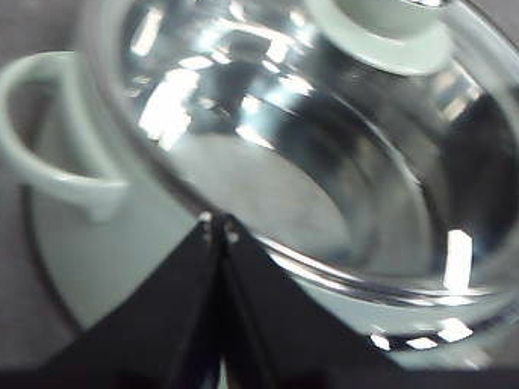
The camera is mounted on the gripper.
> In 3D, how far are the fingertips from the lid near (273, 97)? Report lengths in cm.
My estimate: 29.5 cm.
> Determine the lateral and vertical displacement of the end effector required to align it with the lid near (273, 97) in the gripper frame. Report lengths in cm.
It's 3.4 cm to the right and 7.6 cm down in the gripper's frame.
